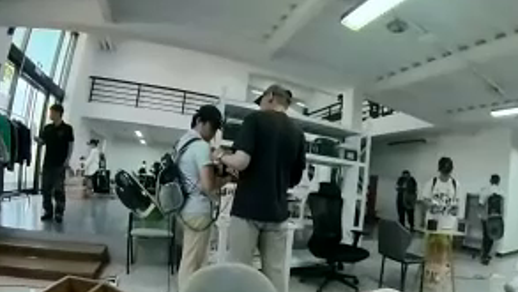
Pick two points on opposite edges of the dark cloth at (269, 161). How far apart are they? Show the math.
Actual span ≈ 64.9 cm
Opposite edges: (266, 222), (272, 112)
Apparent span = √((272 − 266)² + (222 − 112)²) = 110 px
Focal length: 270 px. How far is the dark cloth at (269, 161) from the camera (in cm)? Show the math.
Distance from the camera = focal length × actual span ÷ apparent span = 270 × 64.9 ÷ 110 = 159.3 cm
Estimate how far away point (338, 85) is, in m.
3.860
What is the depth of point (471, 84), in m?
3.494
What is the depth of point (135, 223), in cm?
284.8
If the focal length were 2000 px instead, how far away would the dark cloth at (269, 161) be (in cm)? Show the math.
Distance from the camera = focal length × actual span ÷ apparent span = 2000 × 64.9 ÷ 110 = 1180.0 cm
